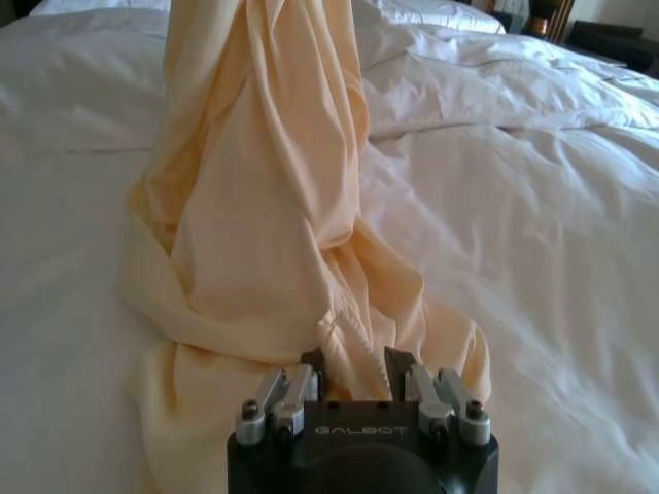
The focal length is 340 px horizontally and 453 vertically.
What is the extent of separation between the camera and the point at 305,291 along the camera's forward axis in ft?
0.81

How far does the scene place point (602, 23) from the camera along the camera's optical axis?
2.32m

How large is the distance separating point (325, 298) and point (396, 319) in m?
0.07

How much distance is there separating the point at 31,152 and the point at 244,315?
1.170 feet

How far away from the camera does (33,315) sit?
0.26 meters

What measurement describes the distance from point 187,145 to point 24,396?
0.20 metres

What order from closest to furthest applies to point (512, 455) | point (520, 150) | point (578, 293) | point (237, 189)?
point (512, 455)
point (237, 189)
point (578, 293)
point (520, 150)

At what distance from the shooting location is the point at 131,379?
232mm

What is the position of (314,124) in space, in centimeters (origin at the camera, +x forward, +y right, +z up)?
(29.7, -1.7, 8.5)

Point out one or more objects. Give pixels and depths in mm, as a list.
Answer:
- shirt (256,206): 276 mm

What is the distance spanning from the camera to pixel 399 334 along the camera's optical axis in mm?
259

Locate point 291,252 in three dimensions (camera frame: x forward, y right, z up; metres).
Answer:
(0.255, -0.032, 0.000)

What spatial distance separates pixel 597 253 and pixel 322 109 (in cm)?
39.3

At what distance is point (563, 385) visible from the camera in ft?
0.95

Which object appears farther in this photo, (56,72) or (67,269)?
(56,72)

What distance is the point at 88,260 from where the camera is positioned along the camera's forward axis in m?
0.31

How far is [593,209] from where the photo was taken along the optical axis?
51.0cm

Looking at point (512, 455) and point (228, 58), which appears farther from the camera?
point (228, 58)
